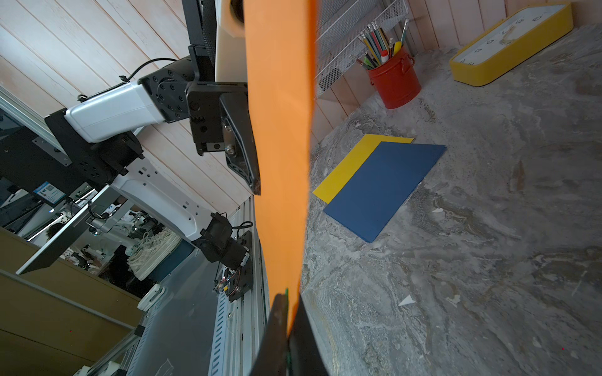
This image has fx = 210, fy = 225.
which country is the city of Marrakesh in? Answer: Morocco
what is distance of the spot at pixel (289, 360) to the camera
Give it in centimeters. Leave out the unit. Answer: 6.6
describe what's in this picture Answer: A tilted wrist view of a grey marbled tabletop with a blue and a yellow flat sheet, a red bucket of pencils and a yellow-edged tray, plus a white and black robot arm on the left and a bright orange strip in front.
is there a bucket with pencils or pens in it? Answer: Yes, there's a bucket holding a bunch of them near the wall.
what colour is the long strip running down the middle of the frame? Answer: Orange
